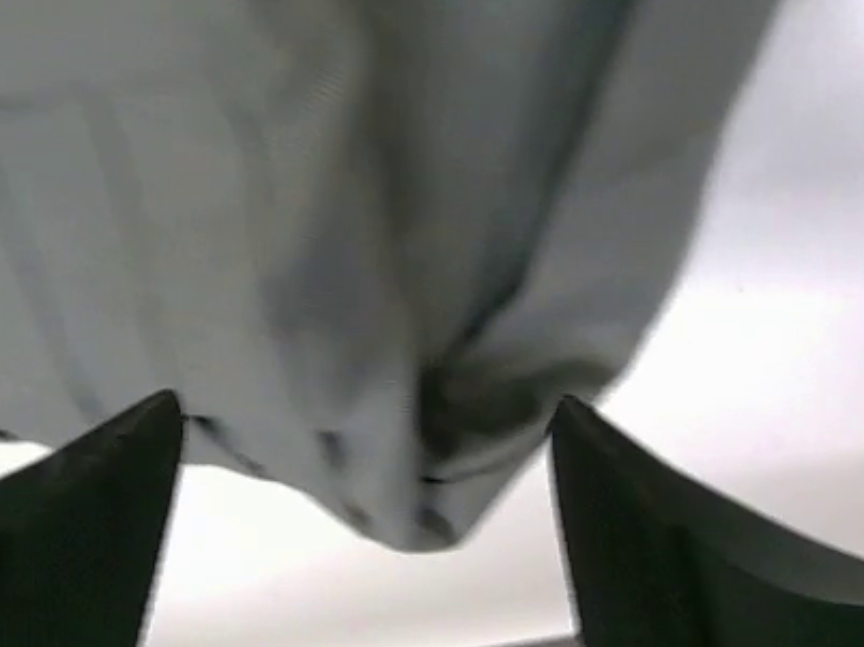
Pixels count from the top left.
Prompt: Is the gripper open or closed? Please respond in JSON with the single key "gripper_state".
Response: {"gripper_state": "open"}

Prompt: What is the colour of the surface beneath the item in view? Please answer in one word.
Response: White

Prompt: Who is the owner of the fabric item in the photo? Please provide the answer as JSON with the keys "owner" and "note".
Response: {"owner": null, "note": "The owner cannot be determined from the photo."}

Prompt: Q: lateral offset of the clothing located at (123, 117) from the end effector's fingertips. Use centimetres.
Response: left: 5.5 cm

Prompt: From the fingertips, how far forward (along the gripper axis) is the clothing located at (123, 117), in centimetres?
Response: 7.5 cm

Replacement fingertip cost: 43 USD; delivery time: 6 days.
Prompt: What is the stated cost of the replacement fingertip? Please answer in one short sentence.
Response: The replacement fingertip costs 43 USD.

